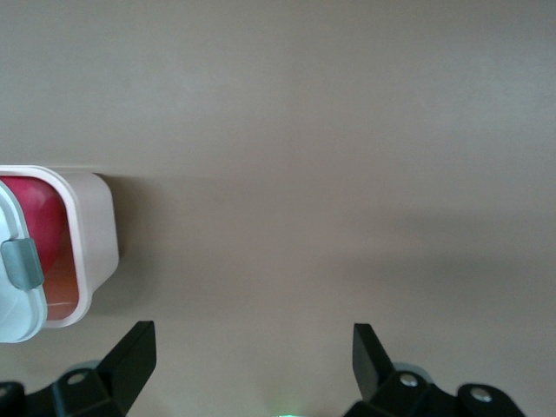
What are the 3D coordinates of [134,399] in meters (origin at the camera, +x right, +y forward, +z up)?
(-0.059, 0.134, -0.076)

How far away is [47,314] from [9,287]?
58 millimetres

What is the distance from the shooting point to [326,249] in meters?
0.582

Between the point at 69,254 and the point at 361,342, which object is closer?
the point at 361,342

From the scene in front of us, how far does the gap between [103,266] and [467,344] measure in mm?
643

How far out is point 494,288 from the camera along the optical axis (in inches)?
22.82

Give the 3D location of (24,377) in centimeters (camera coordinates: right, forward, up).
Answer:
(-51.1, 66.7, -33.5)

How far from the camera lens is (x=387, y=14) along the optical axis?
50.3cm

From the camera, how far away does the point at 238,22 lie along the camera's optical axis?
0.515m

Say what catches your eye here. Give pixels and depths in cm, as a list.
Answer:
- pink toy [39,221]: 43.7 cm
- box [97,234]: 50.7 cm

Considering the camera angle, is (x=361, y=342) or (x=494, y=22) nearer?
(x=361, y=342)

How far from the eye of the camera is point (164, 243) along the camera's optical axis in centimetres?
59.5

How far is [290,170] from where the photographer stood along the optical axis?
55.8 cm

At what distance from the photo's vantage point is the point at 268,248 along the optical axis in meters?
0.587

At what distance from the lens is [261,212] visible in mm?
575

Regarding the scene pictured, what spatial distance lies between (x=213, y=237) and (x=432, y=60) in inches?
17.87

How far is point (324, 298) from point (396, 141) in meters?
0.296
